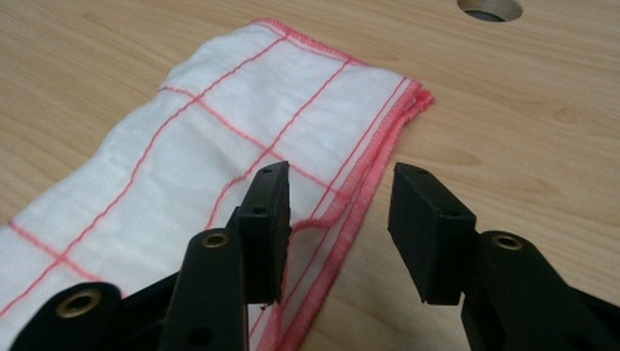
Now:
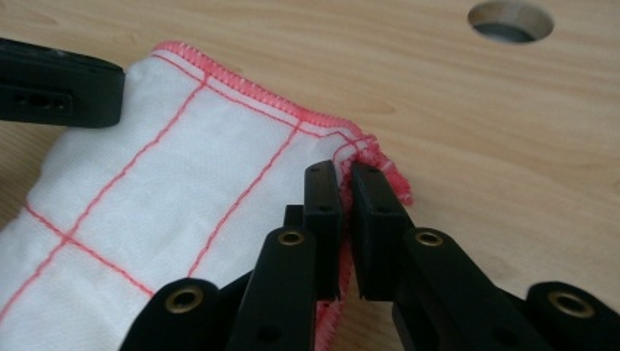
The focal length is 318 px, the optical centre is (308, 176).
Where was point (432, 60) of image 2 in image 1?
[427, 28]
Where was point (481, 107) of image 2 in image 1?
[463, 61]
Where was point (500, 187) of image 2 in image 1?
[474, 112]
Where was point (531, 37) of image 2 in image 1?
[505, 21]
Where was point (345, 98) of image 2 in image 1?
[359, 48]
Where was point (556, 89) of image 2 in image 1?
[520, 54]
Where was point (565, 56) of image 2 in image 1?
[528, 33]
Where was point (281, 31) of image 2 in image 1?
out of view
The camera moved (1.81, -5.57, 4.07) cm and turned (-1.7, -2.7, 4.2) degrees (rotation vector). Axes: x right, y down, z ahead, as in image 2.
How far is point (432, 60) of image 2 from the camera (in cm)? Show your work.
Same point in image 1: (427, 28)
Lens distortion: small
Without the rotation = (427, 28) rotated by (1.7, 2.7, -4.2) degrees = (434, 4)
Parallax in y = 4 - 60 = -56 px
Pixels from centre = 4 - 176 = -172 px
Depth = (focal length * move down - pixels from centre * move ahead) / parallax = (318 * (-5.57) - (-172) * 4.07) / (-56) = (-1771.26 - (-700.04)) / (-56) = -1071.22 / (-56) = 19.1 cm
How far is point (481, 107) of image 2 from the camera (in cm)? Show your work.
Same point in image 1: (463, 61)
Lens distortion: small
Without the rotation = (463, 61) rotated by (1.7, 2.7, -4.2) degrees = (474, 35)
Parallax in y = 35 - 107 = -72 px
Pixels from centre = 35 - 176 = -141 px
Depth = (focal length * move down - pixels from centre * move ahead) / parallax = (318 * (-5.57) - (-141) * 4.07) / (-72) = (-1771.26 - (-573.87)) / (-72) = -1197.39 / (-72) = 16.6 cm
